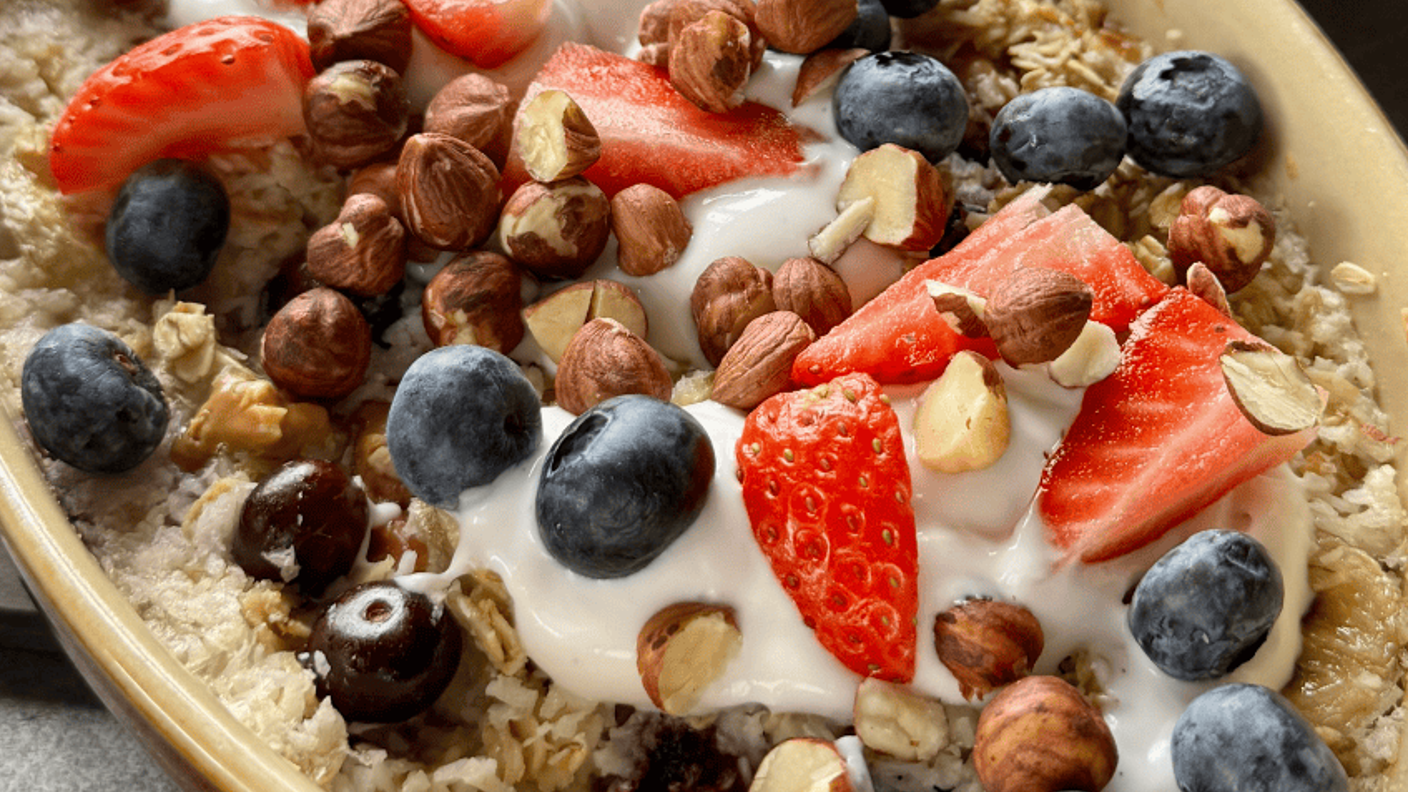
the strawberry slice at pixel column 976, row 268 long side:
35 mm
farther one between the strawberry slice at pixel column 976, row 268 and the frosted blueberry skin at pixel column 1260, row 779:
the strawberry slice
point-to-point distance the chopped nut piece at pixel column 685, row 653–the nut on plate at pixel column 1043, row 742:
33 mm
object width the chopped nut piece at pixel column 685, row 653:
11 mm
